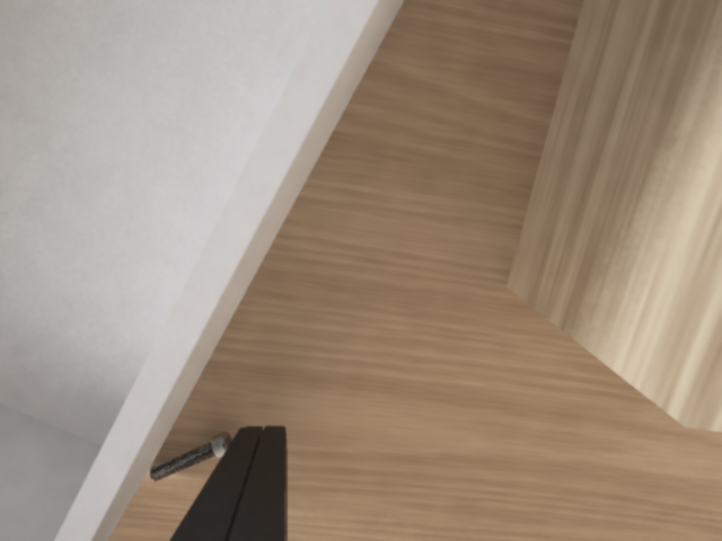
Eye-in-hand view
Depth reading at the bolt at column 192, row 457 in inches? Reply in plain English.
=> 4.6 inches, roughly.
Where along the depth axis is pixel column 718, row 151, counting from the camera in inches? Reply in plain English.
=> Pixel column 718, row 151 sits about 2.3 inches away.
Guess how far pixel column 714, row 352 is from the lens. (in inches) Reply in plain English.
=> Roughly 2.1 inches.
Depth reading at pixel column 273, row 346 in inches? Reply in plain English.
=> Around 4.5 inches.
